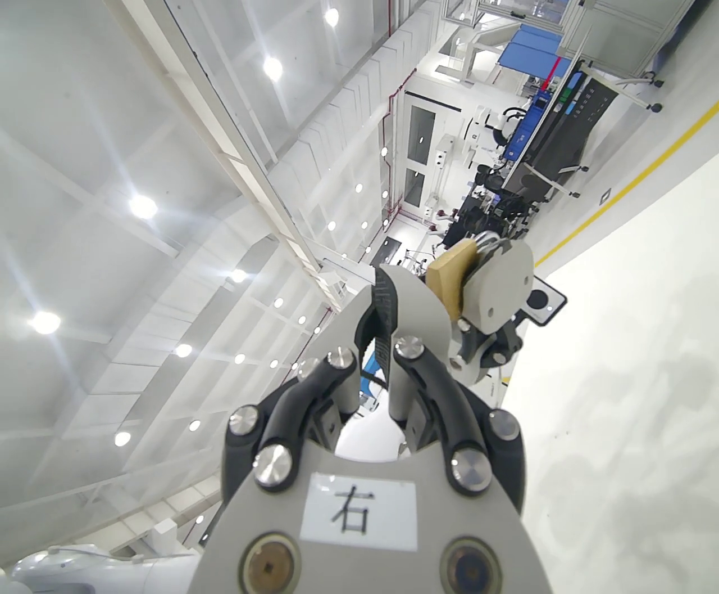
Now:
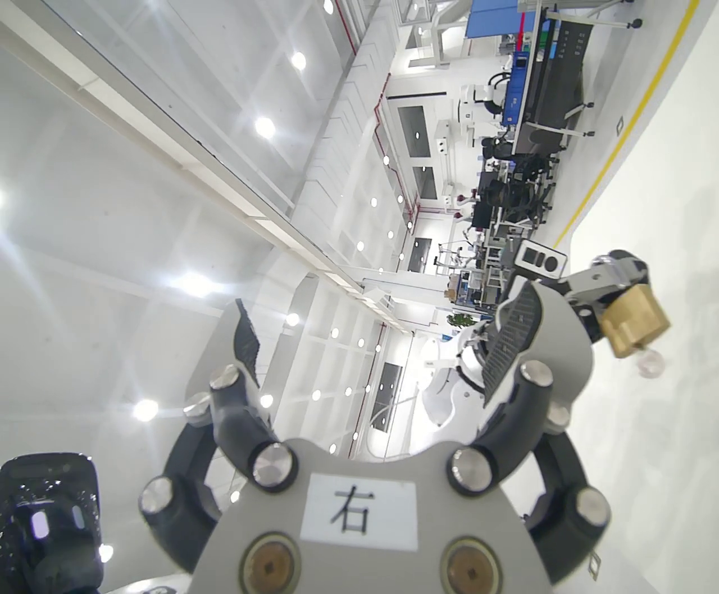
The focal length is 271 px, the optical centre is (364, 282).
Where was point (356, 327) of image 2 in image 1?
[302, 304]
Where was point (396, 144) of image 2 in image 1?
[399, 140]
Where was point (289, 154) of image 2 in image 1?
[289, 106]
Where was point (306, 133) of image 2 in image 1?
[314, 92]
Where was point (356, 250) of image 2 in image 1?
[326, 228]
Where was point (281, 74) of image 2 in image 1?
[309, 22]
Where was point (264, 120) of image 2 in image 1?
[274, 61]
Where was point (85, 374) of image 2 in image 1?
out of view
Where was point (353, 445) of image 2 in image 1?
hidden
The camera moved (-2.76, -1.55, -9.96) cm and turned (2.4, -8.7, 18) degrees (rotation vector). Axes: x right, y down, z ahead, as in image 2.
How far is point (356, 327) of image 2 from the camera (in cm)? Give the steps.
In image 1: (302, 304)
Lens distortion: small
Corrected for the turn = (302, 304) rotated by (-2.4, 8.7, -18) degrees = (355, 326)
Disparity in x = 355 - 356 = -1 px, too small to triangulate
Depth by eye: about 696.7 cm
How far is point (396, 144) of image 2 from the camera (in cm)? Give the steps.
In image 1: (399, 140)
Lens distortion: small
Corrected for the turn = (399, 140) rotated by (-2.4, 8.7, -18) degrees = (396, 141)
Disparity in y = 141 - 144 = -3 px, too small to triangulate
Depth by eye: about 692.6 cm
